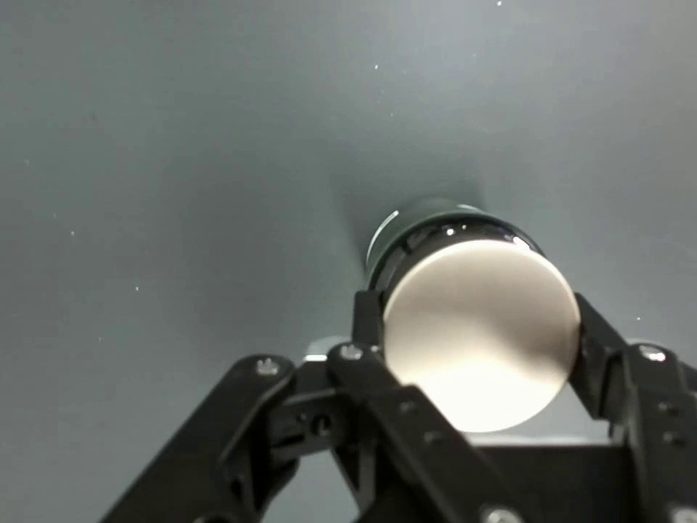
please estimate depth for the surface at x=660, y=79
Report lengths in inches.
9.2
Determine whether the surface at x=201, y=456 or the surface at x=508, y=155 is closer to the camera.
surface at x=201, y=456
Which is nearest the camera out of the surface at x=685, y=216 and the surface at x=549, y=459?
surface at x=549, y=459
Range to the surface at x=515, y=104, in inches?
9.5
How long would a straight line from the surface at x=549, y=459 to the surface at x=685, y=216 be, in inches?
8.1
